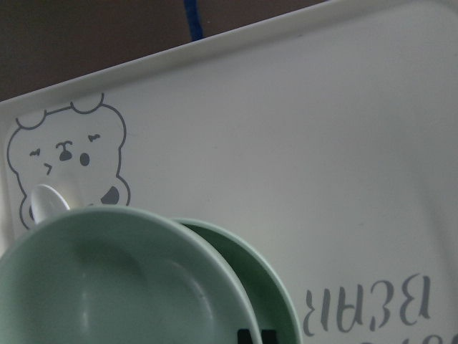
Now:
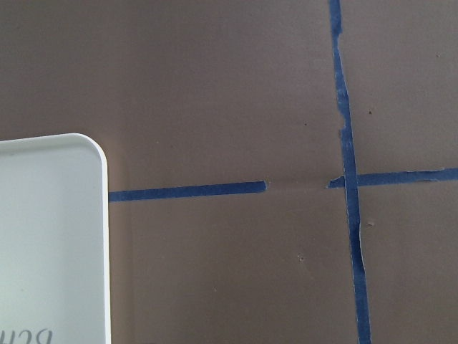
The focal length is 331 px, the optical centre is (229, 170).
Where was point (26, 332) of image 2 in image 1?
[382, 283]
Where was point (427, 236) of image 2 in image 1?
out of view
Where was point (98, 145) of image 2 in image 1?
out of view
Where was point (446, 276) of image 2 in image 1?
out of view
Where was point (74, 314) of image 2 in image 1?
out of view
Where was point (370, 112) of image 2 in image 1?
out of view
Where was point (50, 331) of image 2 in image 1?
[425, 276]
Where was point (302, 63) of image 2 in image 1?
out of view
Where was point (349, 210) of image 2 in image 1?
out of view
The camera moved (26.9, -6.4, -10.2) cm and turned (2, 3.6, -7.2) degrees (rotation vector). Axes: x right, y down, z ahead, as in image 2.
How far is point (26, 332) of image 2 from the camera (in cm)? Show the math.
Same point in image 1: (382, 283)
Lens distortion: small
Corrected for the turn = (382, 283) rotated by (-2, -3.6, 7.2) degrees = (344, 310)
Parallax in x = 344 − 26 = 318 px
Pixels from centre = 344 − 229 = 115 px
Depth = (focal length × move right − pixels from centre × move ahead) ÷ parallax = (331 × 26.9 − 115 × (-10.2)) ÷ 318 = (8903.9 − (-1173)) ÷ 318 = 10076.9 ÷ 318 = 31.7 cm
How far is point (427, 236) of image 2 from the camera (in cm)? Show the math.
Same point in image 1: out of view, so can't triangulate
Depth by eye ≈ 27.0 cm
